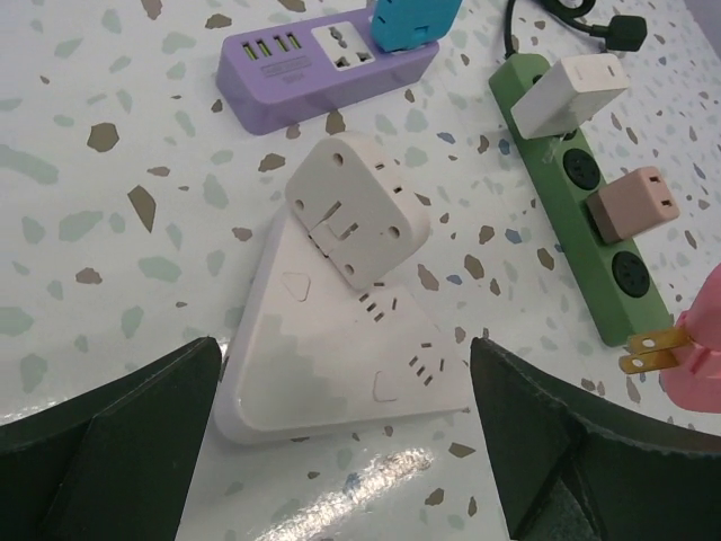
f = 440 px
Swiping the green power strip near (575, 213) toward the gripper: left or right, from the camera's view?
left
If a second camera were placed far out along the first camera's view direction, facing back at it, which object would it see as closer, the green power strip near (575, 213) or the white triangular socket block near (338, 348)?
the green power strip
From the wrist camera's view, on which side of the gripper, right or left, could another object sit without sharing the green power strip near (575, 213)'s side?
left
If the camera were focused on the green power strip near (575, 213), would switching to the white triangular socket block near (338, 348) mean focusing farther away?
no
